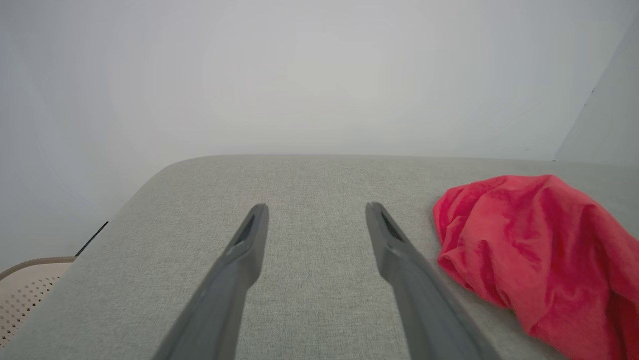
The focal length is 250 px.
hey which is further back, the spot at pixel (121, 160) or the spot at pixel (545, 323)
Answer: In terms of distance to the camera, between the spot at pixel (121, 160) and the spot at pixel (545, 323) the larger belongs to the spot at pixel (121, 160).
Between the spot at pixel (137, 311) and the spot at pixel (251, 71), which is nearer the lens?
Answer: In the depth comparison of the spot at pixel (251, 71) and the spot at pixel (137, 311), the closer one is the spot at pixel (137, 311).
From the camera's point of view, which is nearer: the spot at pixel (188, 44) or the spot at pixel (399, 273)?
Answer: The spot at pixel (188, 44) and the spot at pixel (399, 273) differ in depth, and the closer of them is the spot at pixel (399, 273).
Please report the distance between the lens and the spot at pixel (547, 280).
Answer: Seen from the camera, the spot at pixel (547, 280) lies at a depth of 18.2 centimetres.
need distance the spot at pixel (121, 160) to the spot at pixel (399, 273)
Answer: Measured in 3D, the distance from the spot at pixel (121, 160) to the spot at pixel (399, 273) is 73.6 centimetres.
Not the pixel distance, the real one: how far is the spot at pixel (188, 44) from the spot at pixel (137, 311)?
Answer: The real-world distance between the spot at pixel (188, 44) and the spot at pixel (137, 311) is approximately 46.2 centimetres.
